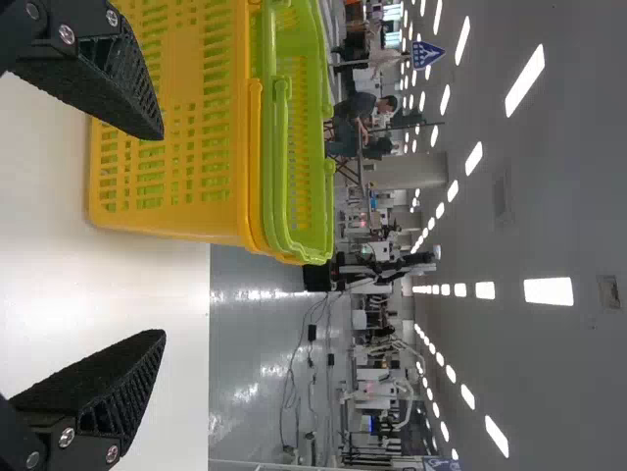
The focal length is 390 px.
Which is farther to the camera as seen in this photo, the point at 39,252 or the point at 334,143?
the point at 334,143

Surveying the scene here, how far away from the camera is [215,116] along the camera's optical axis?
1.100ft

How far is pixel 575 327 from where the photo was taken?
355.0 centimetres

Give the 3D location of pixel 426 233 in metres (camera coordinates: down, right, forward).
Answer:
(-0.004, 2.130, 7.572)

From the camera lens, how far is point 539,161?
4.177 m

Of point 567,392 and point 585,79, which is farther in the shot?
point 567,392

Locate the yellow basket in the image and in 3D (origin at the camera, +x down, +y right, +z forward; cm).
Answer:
(171, 162), at (-6.4, -13.1, 34.6)

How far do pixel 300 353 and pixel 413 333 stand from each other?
180.54 inches

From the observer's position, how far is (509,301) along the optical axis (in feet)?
16.954

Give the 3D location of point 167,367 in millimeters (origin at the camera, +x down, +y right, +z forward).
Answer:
(180, -202, 514)

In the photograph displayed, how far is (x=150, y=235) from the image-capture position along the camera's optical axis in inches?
19.20

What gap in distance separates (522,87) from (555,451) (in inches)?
158.94

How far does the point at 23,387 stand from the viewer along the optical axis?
316mm

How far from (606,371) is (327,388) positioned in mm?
3679

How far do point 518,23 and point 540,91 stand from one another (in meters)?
1.073

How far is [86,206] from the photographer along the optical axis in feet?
1.261

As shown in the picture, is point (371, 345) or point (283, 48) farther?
point (371, 345)

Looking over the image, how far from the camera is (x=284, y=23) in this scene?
1.802ft
